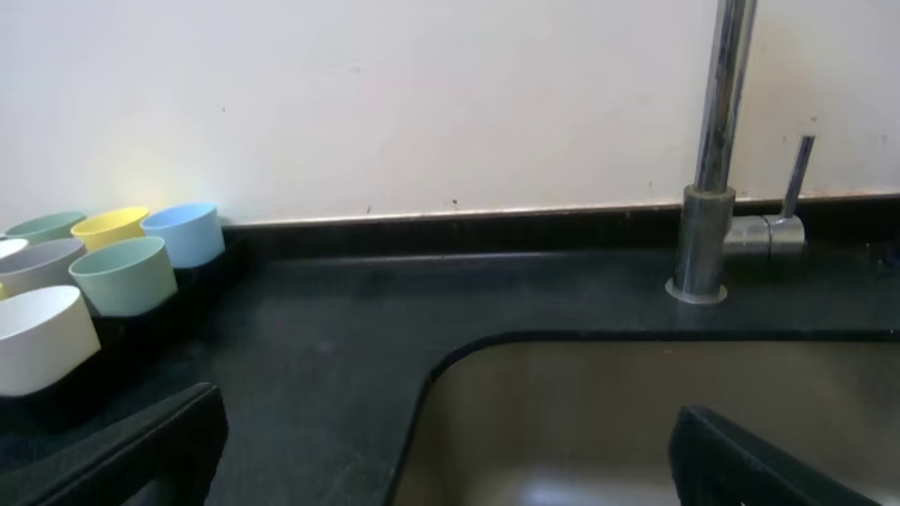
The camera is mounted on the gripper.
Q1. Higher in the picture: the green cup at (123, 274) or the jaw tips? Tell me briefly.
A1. The green cup at (123, 274) is higher in the picture.

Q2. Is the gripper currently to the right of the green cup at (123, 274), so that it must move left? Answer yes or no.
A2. yes

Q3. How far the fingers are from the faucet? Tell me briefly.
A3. Roughly 13.2 in.

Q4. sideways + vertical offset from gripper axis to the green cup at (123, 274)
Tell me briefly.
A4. Shift 11.1 in left and 4.7 in down.

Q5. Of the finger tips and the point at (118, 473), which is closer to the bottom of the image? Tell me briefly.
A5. The point at (118, 473) is nearer the bottom of the image than the finger tips.

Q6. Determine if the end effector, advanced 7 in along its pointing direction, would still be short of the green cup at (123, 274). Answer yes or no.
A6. yes

